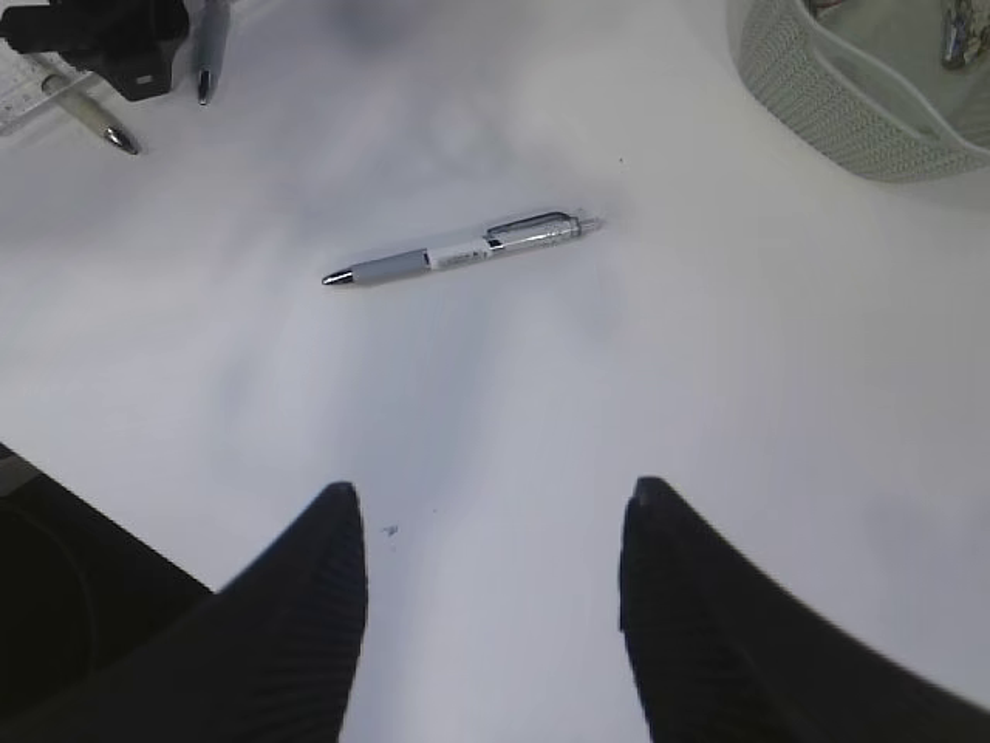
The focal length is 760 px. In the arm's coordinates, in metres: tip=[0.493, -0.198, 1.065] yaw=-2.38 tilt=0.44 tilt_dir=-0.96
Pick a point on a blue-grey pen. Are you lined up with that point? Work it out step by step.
Blue-grey pen: at (554, 228)
Where the gripper would land: (443, 397)
Gap right in the picture ~ 0.059 m
Gap up in the picture ~ 0.088 m
Picture right, in the arm's axes = (cos(yaw), sin(yaw)) = (cos(-2.38), sin(-2.38)) = (-0.724, -0.690)
Picture up, in the arm's axes = (-sin(yaw), cos(yaw)) = (0.690, -0.724)
Move = gap right * picture right + gap up * picture up = 0.059 * (-0.724, -0.690) + 0.088 * (0.690, -0.724) = (0.018, -0.104) m
Goal = tip + move = (0.493, -0.198) + (0.018, -0.104) = (0.511, -0.302) m
Length of the move = sqrt(0.018**2 + (-0.104)**2) = 0.106 m
Lined up (within 0.02 m)? 0.106 >= 0.02, so no
